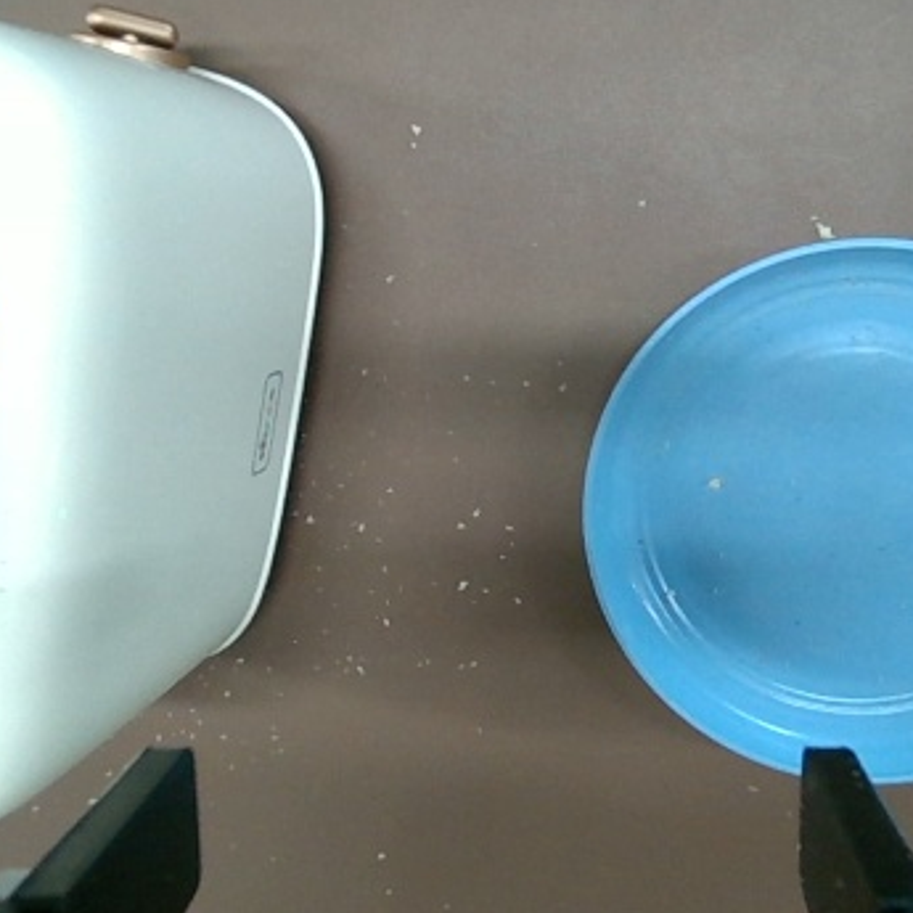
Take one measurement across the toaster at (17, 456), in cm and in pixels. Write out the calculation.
Real size ≈ 20.5 cm
Endpoints: (17, 27), (17, 805)
Apparent size = 805 - 27 = 778 px
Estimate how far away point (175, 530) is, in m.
0.314
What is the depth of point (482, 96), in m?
0.380
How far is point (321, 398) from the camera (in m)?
0.406
